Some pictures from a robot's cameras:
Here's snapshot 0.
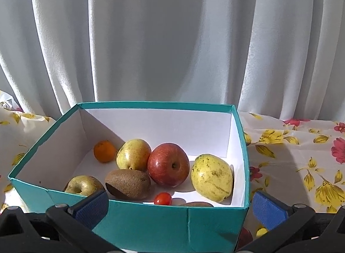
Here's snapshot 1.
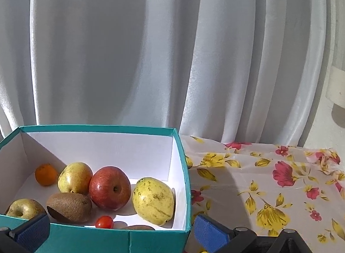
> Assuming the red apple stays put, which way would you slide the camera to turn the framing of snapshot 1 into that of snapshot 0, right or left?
left
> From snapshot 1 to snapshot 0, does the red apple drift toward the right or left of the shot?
right
